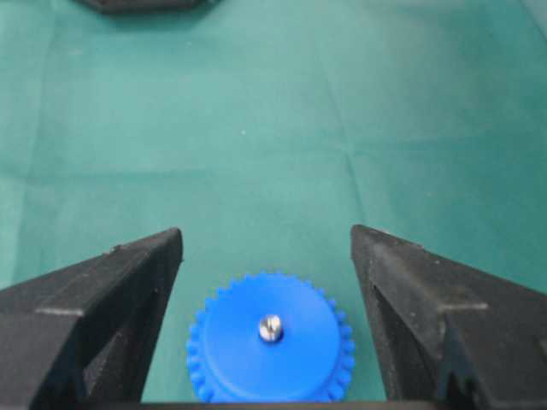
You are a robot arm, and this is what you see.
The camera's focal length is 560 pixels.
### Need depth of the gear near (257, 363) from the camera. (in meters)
Depth: 0.271 m.

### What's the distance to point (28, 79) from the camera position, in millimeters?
Estimated at 448 mm.

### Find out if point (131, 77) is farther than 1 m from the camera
No

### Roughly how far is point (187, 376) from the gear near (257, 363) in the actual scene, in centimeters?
Roughly 6.7 cm in a straight line.

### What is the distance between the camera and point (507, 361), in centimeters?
Looks like 7.4 cm.

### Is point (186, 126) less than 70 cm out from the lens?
Yes

